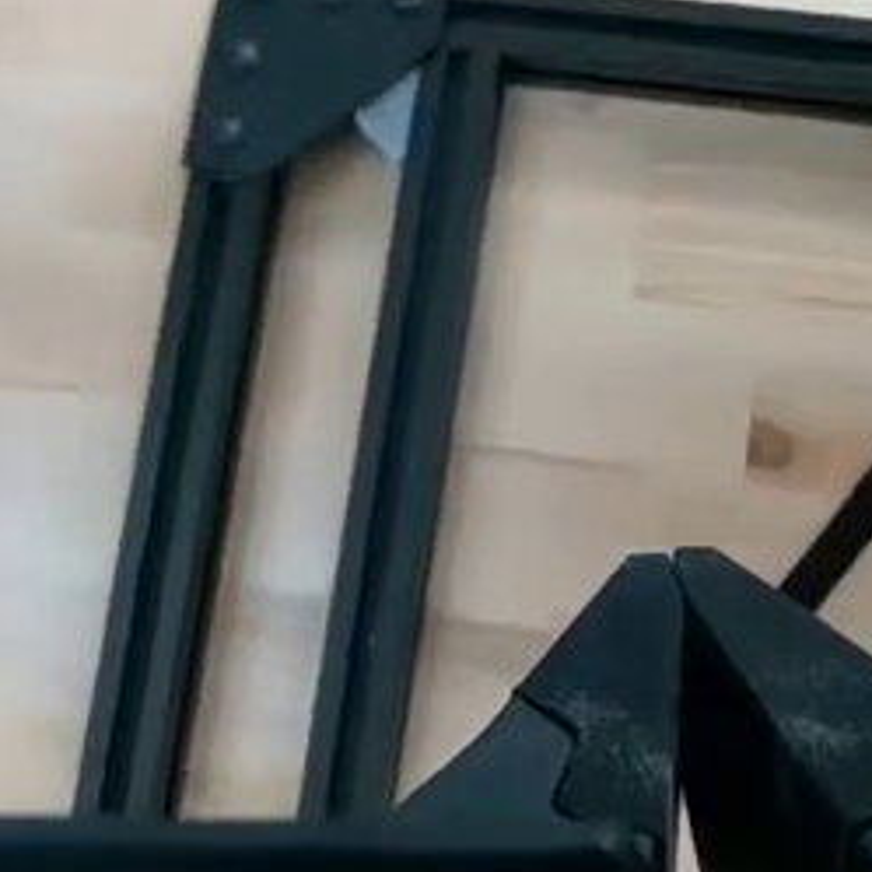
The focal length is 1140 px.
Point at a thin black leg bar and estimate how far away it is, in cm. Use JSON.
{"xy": [376, 625], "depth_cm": 28.5}
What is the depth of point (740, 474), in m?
0.294
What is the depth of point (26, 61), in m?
0.322
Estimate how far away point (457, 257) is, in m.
0.295
